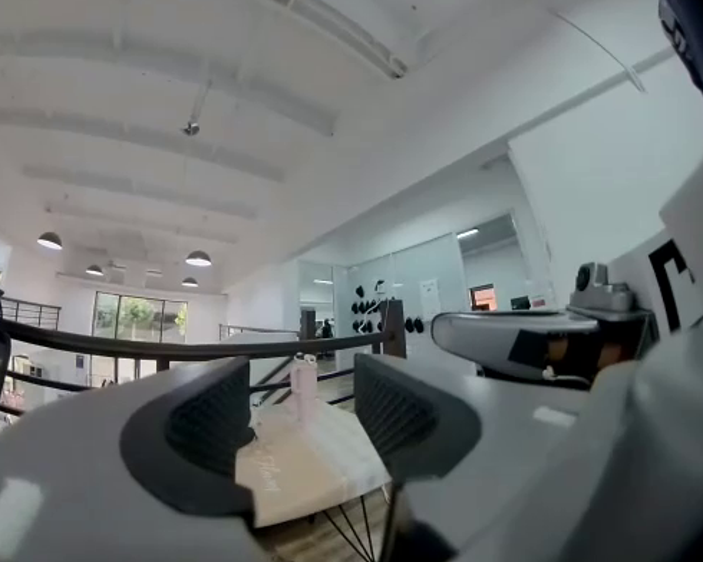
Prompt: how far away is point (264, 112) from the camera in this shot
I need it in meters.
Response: 2.30 m

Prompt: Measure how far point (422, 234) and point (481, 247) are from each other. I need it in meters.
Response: 4.22 m

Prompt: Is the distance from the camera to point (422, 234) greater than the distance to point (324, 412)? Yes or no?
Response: Yes

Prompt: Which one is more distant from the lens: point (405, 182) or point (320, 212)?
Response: Point (320, 212)

